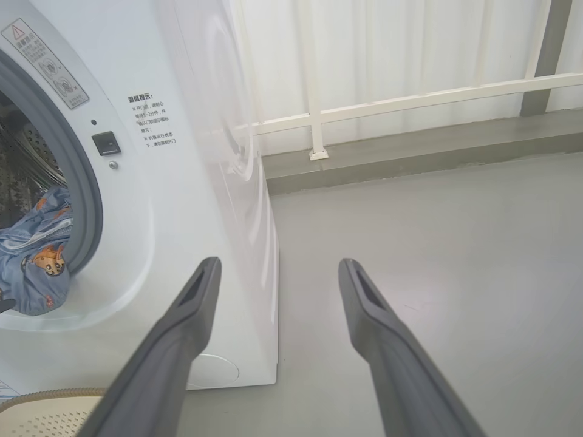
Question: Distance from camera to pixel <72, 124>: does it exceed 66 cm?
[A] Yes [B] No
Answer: [B] No

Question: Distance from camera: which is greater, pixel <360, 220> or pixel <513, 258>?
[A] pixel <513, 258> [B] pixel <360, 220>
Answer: [B] pixel <360, 220>

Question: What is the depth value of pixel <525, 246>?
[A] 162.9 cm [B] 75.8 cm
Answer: [B] 75.8 cm

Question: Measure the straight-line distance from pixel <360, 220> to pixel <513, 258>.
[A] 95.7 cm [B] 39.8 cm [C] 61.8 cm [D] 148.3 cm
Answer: [B] 39.8 cm

